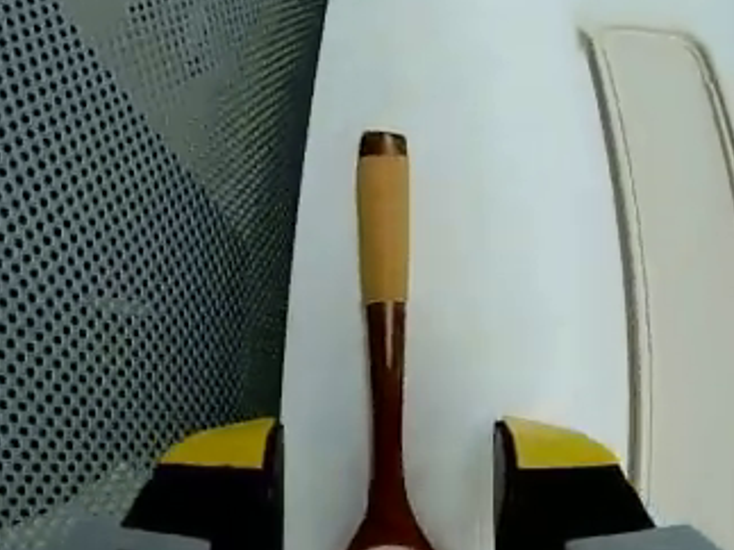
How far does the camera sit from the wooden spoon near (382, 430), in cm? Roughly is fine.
13
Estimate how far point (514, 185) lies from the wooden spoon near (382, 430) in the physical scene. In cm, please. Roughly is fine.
9
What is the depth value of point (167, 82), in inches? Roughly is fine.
5
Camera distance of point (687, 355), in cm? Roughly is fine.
13
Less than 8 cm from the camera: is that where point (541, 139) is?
no
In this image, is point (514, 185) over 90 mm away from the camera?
yes
